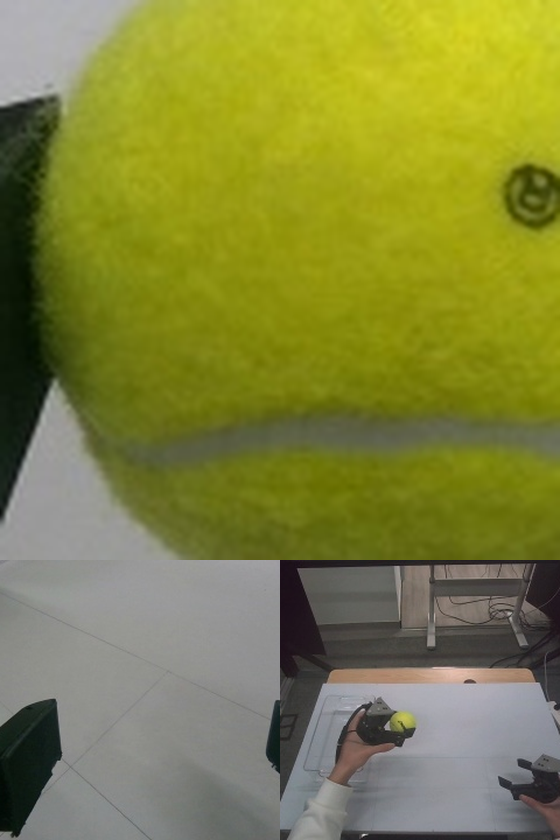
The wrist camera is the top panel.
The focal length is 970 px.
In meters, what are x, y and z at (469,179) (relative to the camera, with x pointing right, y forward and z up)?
(0.015, 0.075, 0.008)

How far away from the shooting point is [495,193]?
0.075 m

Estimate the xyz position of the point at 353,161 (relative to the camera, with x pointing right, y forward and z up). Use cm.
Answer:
(0.6, 7.5, 0.9)

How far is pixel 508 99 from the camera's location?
0.075m

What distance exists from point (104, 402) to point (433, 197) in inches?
1.41

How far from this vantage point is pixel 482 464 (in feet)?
0.253

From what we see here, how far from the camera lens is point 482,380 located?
7.6 cm

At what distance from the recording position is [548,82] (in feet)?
0.249

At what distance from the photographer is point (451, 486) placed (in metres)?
0.078

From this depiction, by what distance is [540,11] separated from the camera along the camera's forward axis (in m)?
0.078

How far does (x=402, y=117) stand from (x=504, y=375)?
0.022 m

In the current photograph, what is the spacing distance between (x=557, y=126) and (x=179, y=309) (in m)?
0.034

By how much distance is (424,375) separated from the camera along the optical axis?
0.076 meters

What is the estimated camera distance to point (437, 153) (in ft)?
0.245

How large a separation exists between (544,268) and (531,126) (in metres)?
0.011

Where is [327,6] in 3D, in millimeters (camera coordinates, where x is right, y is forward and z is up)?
(4, 79, 22)

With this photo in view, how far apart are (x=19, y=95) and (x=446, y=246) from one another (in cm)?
24.9
